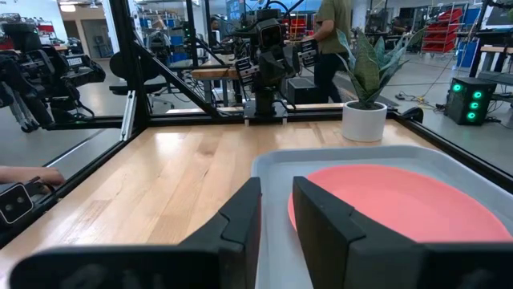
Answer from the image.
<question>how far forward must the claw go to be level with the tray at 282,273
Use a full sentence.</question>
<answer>The forward distance from the fingertips along the approach axis to the tray at 282,273 is 113mm.</answer>
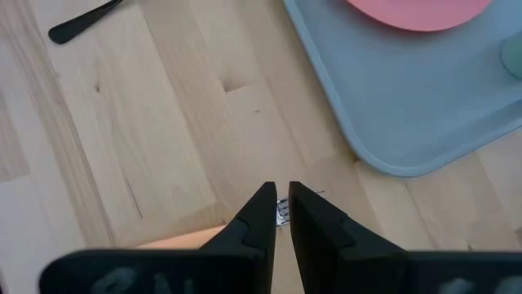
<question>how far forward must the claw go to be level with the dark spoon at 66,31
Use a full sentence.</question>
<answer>The forward distance from the fingertips along the approach axis to the dark spoon at 66,31 is 177mm.</answer>
